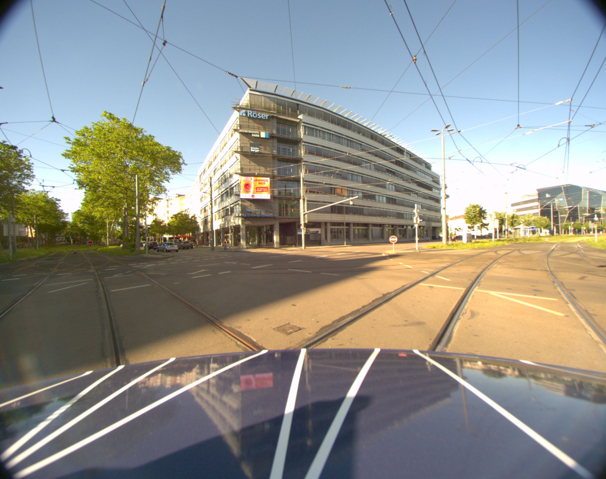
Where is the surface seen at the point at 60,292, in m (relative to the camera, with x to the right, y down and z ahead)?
(-8.42, 1.83, 7.62)

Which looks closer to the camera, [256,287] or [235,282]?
[256,287]

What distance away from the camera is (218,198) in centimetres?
4645

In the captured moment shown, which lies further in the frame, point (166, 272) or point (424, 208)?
point (424, 208)

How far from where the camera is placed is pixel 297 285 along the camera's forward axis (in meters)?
7.59

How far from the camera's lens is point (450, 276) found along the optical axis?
30.1 feet

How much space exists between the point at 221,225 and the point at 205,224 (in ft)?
61.8

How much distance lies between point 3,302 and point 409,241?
63.1 m

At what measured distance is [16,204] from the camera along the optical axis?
92.8 feet

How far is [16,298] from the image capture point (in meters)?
6.96

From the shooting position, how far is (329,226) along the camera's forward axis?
39208 millimetres

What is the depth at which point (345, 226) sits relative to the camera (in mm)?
40117

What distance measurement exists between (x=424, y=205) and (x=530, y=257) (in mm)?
52556

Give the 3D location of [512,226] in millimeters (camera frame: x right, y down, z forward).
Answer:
(43706, -2755, 45247)

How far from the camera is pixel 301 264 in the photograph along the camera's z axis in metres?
13.5

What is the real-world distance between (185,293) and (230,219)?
3367 centimetres

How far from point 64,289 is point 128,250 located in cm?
2575

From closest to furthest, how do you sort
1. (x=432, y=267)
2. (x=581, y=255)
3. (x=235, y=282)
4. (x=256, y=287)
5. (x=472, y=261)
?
(x=256, y=287) → (x=235, y=282) → (x=432, y=267) → (x=472, y=261) → (x=581, y=255)

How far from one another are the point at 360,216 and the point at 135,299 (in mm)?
40679

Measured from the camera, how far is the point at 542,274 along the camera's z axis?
903cm

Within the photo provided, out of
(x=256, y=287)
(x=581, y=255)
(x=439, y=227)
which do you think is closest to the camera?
(x=256, y=287)

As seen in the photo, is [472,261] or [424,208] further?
[424,208]

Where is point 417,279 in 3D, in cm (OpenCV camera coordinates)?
(454, 157, 859)
